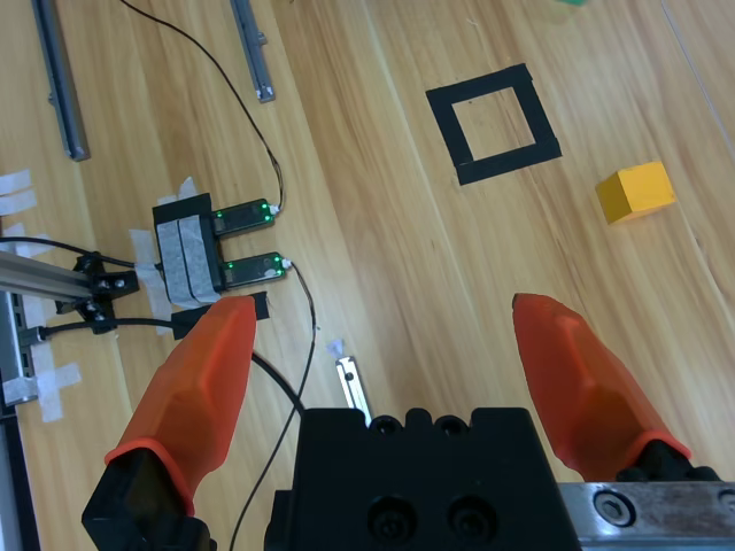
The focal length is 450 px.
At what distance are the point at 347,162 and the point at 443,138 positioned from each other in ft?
0.312

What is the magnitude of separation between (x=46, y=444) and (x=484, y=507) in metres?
0.457

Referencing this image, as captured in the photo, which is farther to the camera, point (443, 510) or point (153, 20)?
point (153, 20)

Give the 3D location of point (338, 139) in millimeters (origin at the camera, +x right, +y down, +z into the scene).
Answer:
(-28, -140, 432)

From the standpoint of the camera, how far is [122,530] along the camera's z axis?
0.242ft

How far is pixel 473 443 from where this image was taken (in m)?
0.076

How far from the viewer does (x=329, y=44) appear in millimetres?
447

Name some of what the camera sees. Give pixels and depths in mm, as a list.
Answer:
- yellow cube [634, 191]: 378 mm
- tape square [494, 125]: 431 mm

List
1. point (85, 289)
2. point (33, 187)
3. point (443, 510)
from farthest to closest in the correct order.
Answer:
point (33, 187), point (85, 289), point (443, 510)

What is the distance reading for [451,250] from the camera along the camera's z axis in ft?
1.357

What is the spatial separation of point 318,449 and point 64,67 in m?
0.530

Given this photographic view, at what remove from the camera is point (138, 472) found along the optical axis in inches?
3.13

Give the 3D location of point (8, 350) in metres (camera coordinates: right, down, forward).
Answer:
(-0.319, 0.058, 0.396)

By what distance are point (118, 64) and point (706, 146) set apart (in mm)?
581

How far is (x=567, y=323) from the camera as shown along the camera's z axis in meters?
0.117

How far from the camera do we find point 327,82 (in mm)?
441

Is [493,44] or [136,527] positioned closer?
[136,527]

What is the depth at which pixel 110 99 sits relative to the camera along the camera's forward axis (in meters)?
0.443
